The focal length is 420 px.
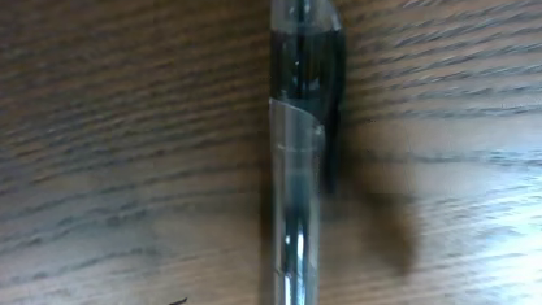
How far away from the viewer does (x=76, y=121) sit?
0.336 feet

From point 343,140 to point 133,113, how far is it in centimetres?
4.8

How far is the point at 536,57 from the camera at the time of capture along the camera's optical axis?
83 mm

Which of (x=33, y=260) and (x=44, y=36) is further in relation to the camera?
(x=33, y=260)

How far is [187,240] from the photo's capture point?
0.110 m

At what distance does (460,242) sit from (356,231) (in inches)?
1.04

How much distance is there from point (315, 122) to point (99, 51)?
4.9cm

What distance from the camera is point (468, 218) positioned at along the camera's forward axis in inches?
3.85

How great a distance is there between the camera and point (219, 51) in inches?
3.62

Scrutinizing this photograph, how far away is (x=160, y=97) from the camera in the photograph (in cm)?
9.8

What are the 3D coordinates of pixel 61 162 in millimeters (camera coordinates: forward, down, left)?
(107, 3, 50)

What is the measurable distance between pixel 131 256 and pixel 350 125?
0.067 meters

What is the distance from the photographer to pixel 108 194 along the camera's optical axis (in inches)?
4.27

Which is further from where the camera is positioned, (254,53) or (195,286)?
(195,286)

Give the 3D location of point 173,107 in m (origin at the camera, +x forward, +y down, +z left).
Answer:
(0.098, -0.010, 0.021)

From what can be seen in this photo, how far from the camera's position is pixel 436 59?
8.6 cm

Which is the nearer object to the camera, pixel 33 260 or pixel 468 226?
pixel 468 226
